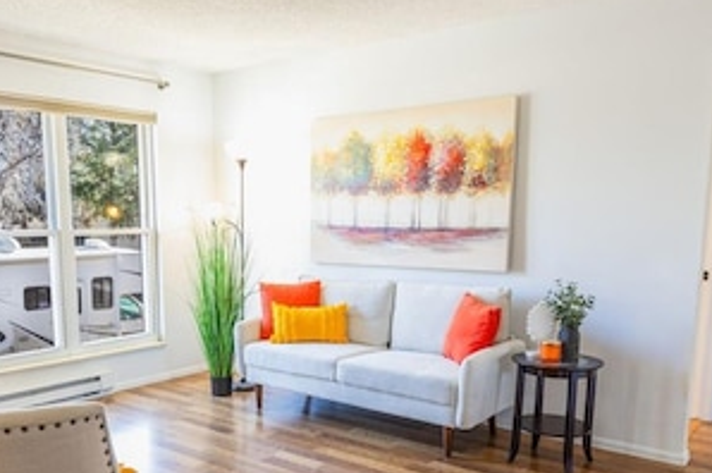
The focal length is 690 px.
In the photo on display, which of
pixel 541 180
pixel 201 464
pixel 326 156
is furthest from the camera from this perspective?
pixel 326 156

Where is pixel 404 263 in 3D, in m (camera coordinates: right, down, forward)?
(0.31, 0.20, 4.62)

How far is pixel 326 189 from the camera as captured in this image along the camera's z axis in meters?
4.91

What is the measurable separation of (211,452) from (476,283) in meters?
1.91

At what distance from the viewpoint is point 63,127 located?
14.8ft

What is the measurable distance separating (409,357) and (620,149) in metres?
1.59

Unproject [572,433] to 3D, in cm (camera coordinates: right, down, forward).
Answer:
(108, 101, 352)

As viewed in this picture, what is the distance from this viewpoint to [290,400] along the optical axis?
4.74m

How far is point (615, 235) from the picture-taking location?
12.8ft

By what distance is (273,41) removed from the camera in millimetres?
4622

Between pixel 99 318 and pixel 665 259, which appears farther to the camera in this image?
pixel 99 318

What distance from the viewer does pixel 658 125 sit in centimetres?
379

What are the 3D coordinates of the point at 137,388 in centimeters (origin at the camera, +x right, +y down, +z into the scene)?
(-163, 113, 494)

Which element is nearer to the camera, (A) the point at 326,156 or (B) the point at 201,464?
(B) the point at 201,464

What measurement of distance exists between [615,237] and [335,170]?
6.13 feet

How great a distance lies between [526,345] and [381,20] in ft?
6.68

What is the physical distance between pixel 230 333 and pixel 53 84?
1.99 m

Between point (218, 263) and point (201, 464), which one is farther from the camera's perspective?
point (218, 263)

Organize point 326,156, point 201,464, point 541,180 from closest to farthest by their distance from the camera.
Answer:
point 201,464 → point 541,180 → point 326,156

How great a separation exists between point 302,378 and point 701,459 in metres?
2.24

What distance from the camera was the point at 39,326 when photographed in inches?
177

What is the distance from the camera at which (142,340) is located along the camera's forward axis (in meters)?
5.08

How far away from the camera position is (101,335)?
4.87 metres
